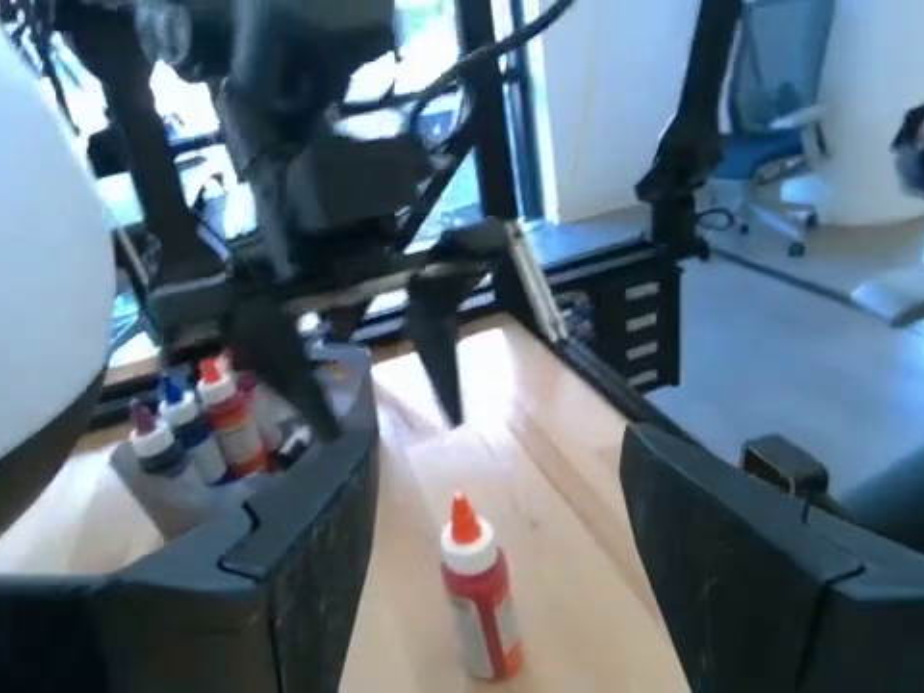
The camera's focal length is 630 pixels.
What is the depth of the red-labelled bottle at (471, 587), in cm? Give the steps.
Physical span ~ 3.2 cm
Edge pixels: (449, 593), (509, 579)
Span in the image = sqrt((509 - 449)**2 + (593 - 579)**2) = 62 px
Depth = focal length * physical span / span in the image = 630 * 3.2 / 62 = 32.5 cm
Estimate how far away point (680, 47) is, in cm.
298.4
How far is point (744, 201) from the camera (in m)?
3.21
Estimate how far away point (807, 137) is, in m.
2.98
